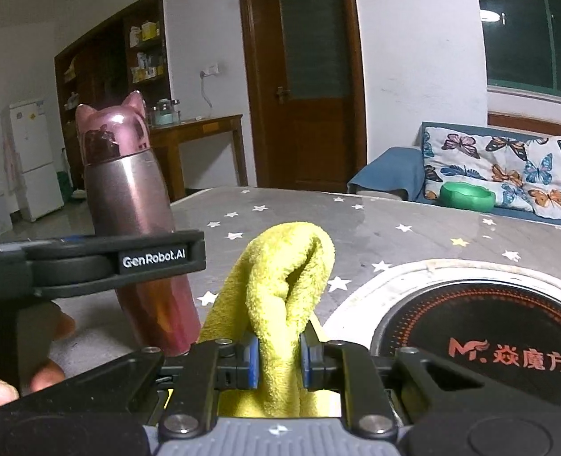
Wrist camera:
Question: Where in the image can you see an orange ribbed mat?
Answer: no orange ribbed mat visible

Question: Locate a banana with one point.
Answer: no banana in this image

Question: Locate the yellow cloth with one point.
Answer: (x=282, y=286)

